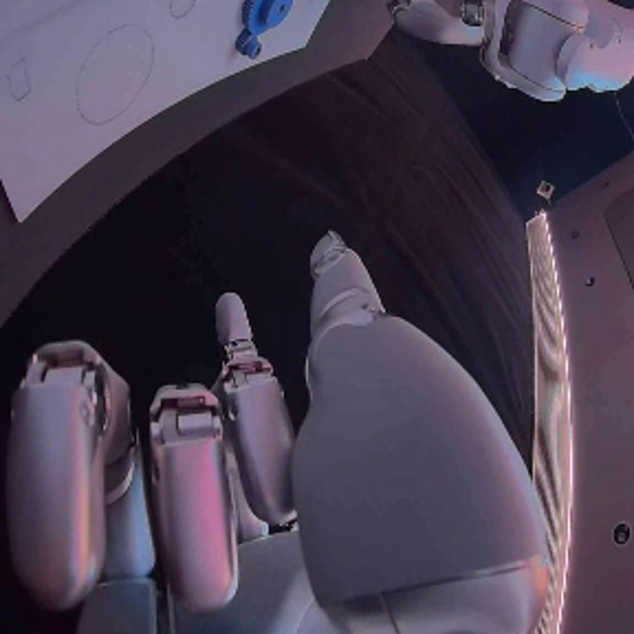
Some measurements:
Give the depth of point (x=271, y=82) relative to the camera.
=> 40.1 cm.
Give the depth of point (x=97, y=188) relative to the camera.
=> 22.5 cm.
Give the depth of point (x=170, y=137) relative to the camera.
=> 28.4 cm.
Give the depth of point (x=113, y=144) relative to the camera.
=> 20.6 cm.
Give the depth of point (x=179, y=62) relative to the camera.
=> 20.4 cm.
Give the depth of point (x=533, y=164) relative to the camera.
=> 245.8 cm.
